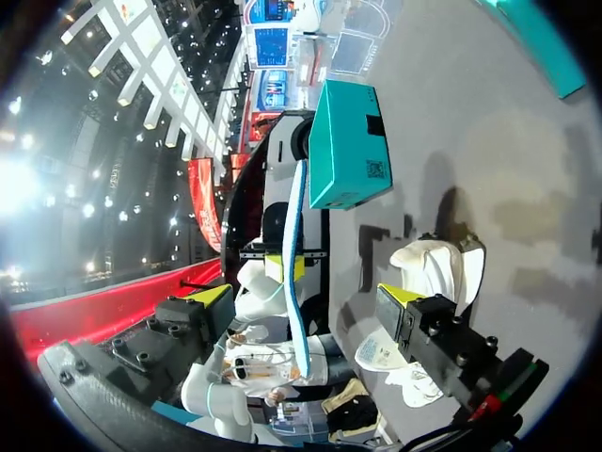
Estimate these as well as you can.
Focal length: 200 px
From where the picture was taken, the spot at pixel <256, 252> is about 30 cm away.
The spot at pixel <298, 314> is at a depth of 19 cm.
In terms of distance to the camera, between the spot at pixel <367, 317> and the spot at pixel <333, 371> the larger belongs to the spot at pixel <333, 371>.
